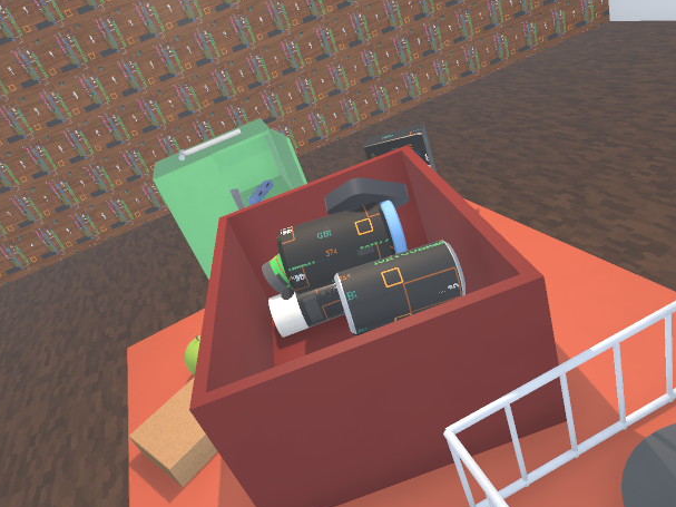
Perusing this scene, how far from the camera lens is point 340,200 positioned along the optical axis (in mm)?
623

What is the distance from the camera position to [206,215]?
234.1cm

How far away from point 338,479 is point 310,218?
1.310 feet

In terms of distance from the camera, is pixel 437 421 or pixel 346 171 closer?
pixel 437 421

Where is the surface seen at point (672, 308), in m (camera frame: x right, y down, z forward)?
(0.269, 0.044, 0.407)

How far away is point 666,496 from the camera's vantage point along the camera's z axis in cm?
38.8

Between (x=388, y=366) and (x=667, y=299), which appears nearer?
(x=388, y=366)

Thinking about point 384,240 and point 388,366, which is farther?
point 384,240

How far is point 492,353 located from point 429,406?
72 mm

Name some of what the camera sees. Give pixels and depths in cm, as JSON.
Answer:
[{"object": "can", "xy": [400, 285], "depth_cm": 49.2}, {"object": "tray", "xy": [364, 194], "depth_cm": 61.0}, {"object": "jar", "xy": [339, 244], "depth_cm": 59.6}]

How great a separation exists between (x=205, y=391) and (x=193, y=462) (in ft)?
0.67

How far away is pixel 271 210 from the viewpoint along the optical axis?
751mm

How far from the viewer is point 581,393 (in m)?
0.50

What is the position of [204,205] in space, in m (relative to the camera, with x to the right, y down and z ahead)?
(-0.611, -0.219, 2.319)

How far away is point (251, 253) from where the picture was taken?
2.550 feet

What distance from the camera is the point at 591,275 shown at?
2.079 feet

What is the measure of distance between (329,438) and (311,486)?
2.37 inches

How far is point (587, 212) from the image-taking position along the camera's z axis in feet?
6.72
